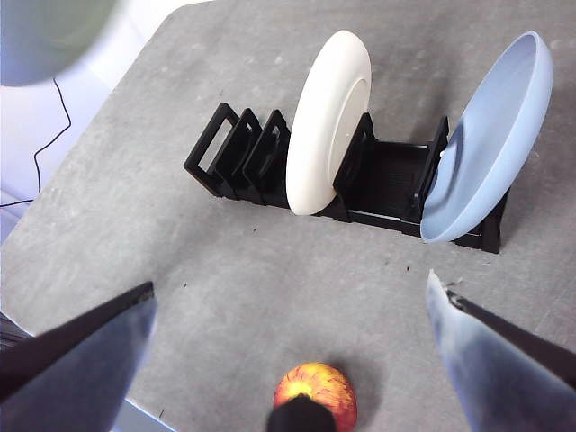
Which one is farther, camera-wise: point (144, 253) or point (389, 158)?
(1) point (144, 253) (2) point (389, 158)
(1) point (144, 253)
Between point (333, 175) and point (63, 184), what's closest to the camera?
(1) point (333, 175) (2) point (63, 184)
(1) point (333, 175)
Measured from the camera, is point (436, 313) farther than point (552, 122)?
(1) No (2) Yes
(1) No
